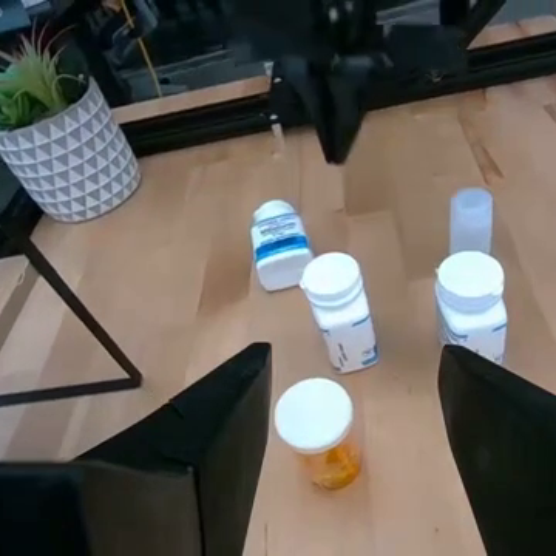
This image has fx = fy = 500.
In the gripper frame, how far must I translate up or down so I'm aligned with the white cap at pixel column 314, row 408, in inches? Roughly is fine.
=> 4 inches down
Tell me the distance from the viewpoint to the white cap at pixel column 314, row 408. (in inches) Roughly is fine.
=> 11 inches
The white cap at pixel column 314, row 408, relative to the gripper: left side or right side?
=> left
How far should I advance the hand so its fingertips are level with the white bottle at pixel column 331, row 277, in inches? Roughly is fine.
=> 9 inches
